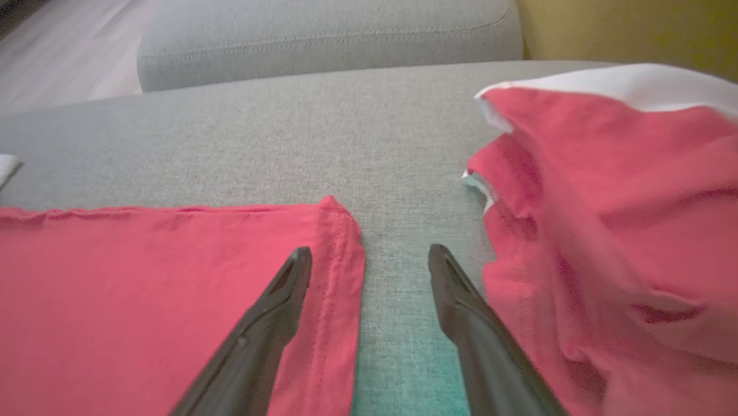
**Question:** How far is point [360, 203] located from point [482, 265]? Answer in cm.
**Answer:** 7.0 centimeters

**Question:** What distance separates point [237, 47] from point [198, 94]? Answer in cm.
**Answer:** 15.8 centimeters

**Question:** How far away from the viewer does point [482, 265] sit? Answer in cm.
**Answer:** 13.5 centimeters

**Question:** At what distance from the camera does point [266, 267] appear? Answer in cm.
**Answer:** 13.6 centimeters

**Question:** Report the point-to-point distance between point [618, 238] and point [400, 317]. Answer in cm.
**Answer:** 8.1 centimeters

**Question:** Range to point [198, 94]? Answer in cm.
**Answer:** 25.7 centimeters

